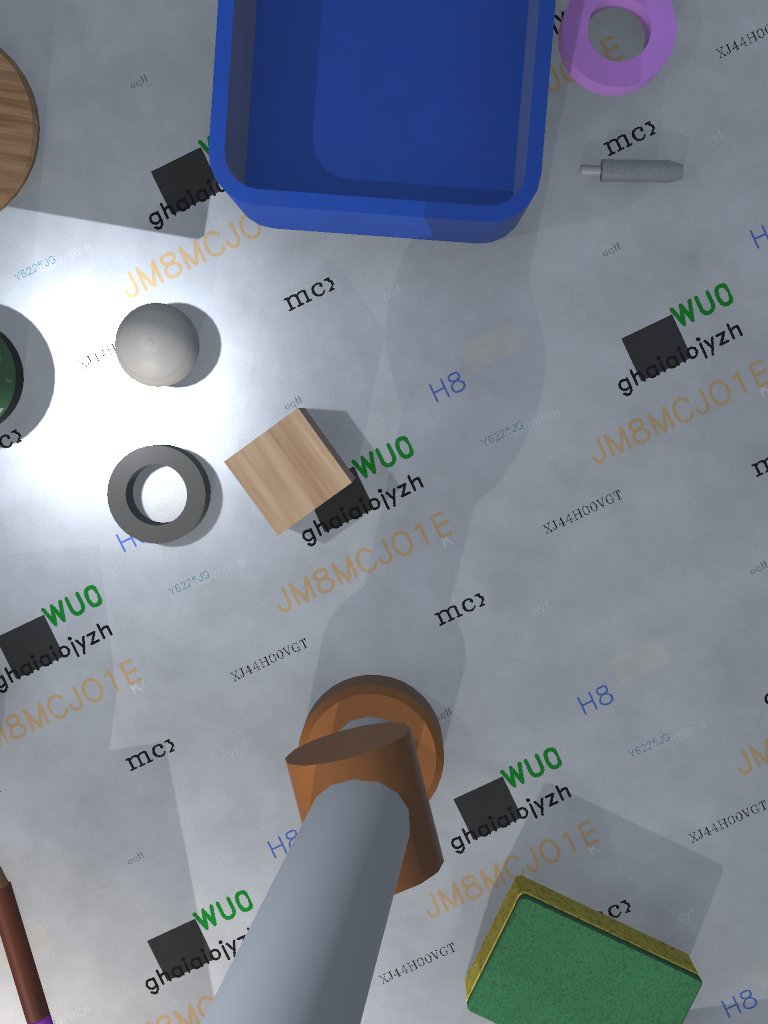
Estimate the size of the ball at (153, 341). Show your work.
Actual span: about 4.2 cm
Opposite edges: (127, 315), (187, 374)
Apparent span = sqrt((187 - 127)^2 + (374 - 315)^2) = 84 px
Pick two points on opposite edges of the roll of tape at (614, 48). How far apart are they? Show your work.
Actual span: about 5.7 cm
Opposite edges: (559, 48), (672, 48)
Apparent span = 672 - 559 = 113 px
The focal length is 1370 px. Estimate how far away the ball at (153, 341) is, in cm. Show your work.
Depth = focal length * actual span / apparent span = 1370 * 4.2 / 84 = 68.5 cm
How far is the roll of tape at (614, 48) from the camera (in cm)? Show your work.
Depth = focal length * actual span / apparent span = 1370 * 5.7 / 113 = 69.1 cm
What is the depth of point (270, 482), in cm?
68.2
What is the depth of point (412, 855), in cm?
59.1
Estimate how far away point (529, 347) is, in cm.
72.0
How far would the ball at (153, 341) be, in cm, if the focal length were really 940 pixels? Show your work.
Depth = focal length * actual span / apparent span = 940 * 4.2 / 84 = 47.0 cm
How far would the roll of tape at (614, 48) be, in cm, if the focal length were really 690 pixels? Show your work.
Depth = focal length * actual span / apparent span = 690 * 5.7 / 113 = 34.8 cm
